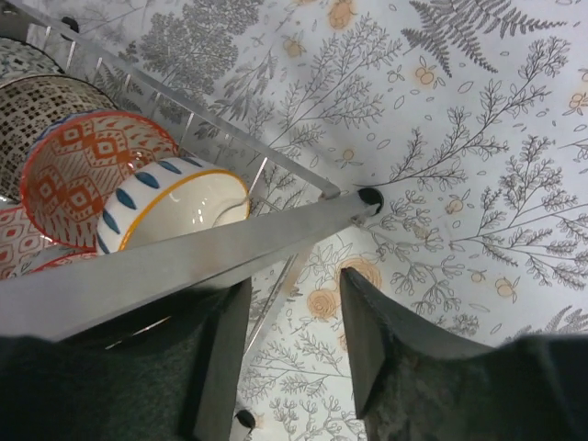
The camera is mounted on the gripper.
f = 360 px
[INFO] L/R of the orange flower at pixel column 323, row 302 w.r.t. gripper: right
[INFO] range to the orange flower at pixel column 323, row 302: 0.317 metres
